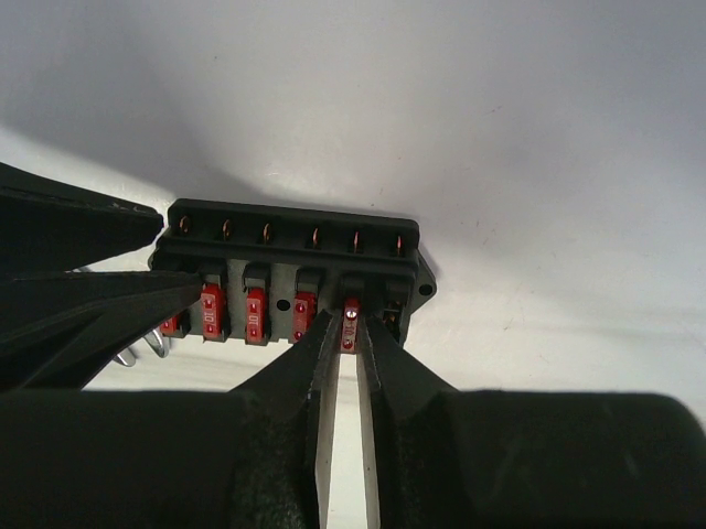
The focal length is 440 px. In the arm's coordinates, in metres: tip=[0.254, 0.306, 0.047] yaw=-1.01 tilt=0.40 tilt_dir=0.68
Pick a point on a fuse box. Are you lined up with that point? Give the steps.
Fuse box: pixel (293, 259)
Where the gripper would land: (340, 316)
Gap right in the image ≈ -0.016 m
Gap up in the image ≈ 0.018 m
Image right, in the arm's axes = (cos(yaw), sin(yaw)) = (cos(-1.01), sin(-1.01)) = (0.532, -0.847)
Image up, in the arm's axes = (-sin(yaw), cos(yaw)) = (0.847, 0.532)
Move = gap right · image right + gap up · image up = -0.016 · (0.532, -0.847) + 0.018 · (0.847, 0.532) = (0.007, 0.023) m
Goal = tip + move = (0.254, 0.306) + (0.007, 0.023) = (0.261, 0.329) m
Length of the move = √(0.007² + 0.023²) = 0.024 m
Lined up (within 0.02 m)? 0.024 ≥ 0.02, so no
